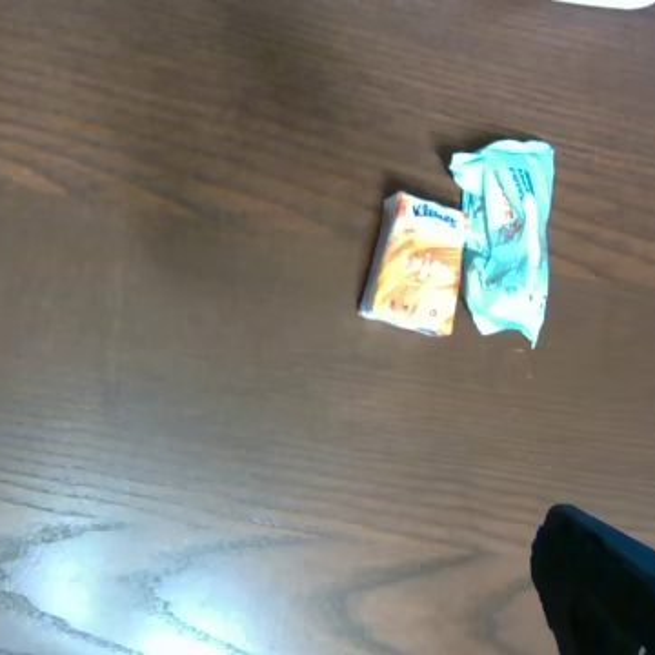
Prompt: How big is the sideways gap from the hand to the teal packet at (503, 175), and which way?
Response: Lining my fingers up with the teal packet at (503, 175) takes a sideways move of 14.5 centimeters right.

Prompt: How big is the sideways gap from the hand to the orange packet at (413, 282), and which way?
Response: Lining my fingers up with the orange packet at (413, 282) takes a sideways move of 9.2 centimeters right.

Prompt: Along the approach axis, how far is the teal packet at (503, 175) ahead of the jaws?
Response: The forward distance from the fingertips along the tool axis to the teal packet at (503, 175) is 27.1 centimeters.

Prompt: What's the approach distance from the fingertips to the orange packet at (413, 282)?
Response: The fingertips would draw even with the orange packet at (413, 282) after a forward move of 24.0 centimeters.

